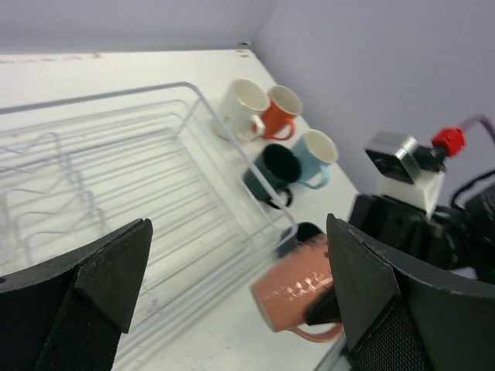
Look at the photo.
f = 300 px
Hey, can you tell me whether the dish rack at <93, 164> is closer to the camera or farther from it than the brown cup at <291, 286>?
Farther
Find the dish rack at <93, 164> in the image. Is the brown cup at <291, 286> to the right or left of it?
Right
Ignoring left and right, is the dish rack at <93, 164> up or down from the brown cup at <291, 286> in the picture?
Up
